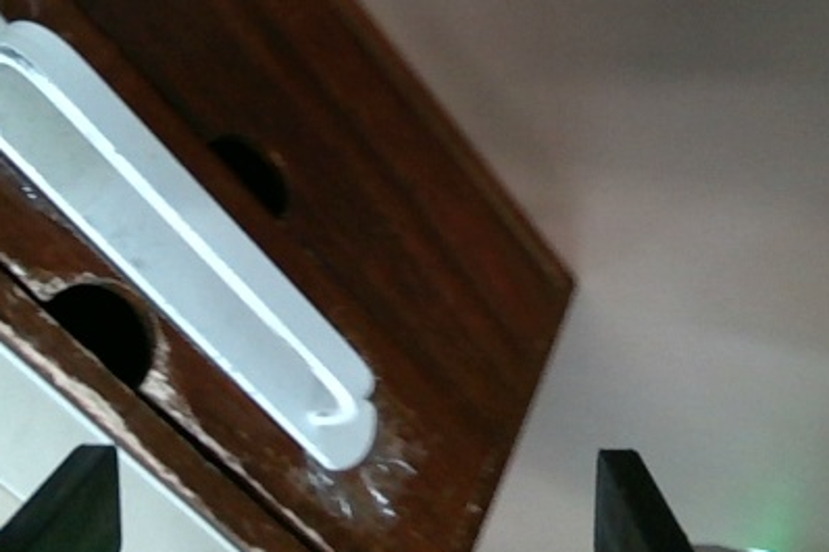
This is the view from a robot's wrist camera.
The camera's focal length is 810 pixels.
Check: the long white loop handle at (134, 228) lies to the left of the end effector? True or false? True.
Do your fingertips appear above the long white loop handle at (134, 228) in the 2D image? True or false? False.
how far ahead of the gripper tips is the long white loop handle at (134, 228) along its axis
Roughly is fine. Approximately 4 inches.
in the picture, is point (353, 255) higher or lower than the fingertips Higher.
